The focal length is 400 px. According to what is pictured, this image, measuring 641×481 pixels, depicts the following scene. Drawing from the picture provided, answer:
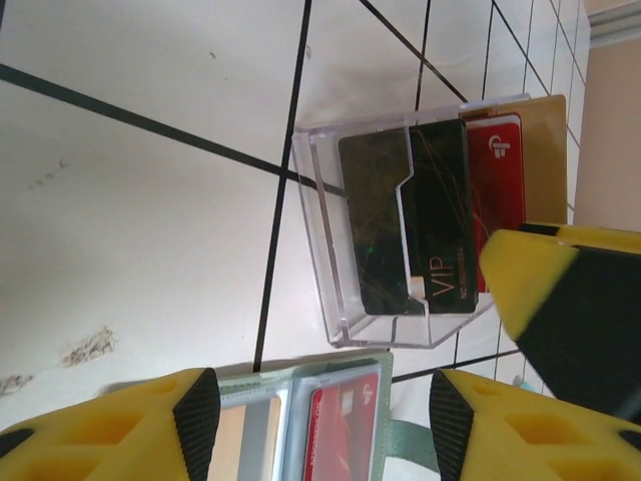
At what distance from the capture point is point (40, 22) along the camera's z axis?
0.103 m

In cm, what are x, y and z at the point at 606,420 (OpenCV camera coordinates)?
(4.8, 3.0, 6.5)

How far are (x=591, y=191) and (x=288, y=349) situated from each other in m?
0.664

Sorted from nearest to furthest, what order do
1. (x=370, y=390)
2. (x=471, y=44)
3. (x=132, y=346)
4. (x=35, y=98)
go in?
(x=35, y=98) → (x=132, y=346) → (x=370, y=390) → (x=471, y=44)

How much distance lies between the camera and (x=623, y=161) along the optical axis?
0.622m

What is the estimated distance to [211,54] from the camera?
140 millimetres

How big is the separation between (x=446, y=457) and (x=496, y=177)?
143 mm

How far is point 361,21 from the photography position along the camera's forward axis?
0.200 metres

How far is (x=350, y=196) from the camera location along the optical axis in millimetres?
188

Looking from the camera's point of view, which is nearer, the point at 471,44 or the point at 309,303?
the point at 309,303

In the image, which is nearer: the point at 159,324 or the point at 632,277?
the point at 632,277

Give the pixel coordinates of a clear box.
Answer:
(330,252)

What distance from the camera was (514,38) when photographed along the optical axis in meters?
0.370

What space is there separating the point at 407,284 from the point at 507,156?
0.076 meters

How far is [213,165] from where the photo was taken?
143 mm

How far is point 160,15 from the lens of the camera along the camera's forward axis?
0.125 meters

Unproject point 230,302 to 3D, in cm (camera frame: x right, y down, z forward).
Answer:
(-3.4, 2.3, 15.2)

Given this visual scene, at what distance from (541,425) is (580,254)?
62mm
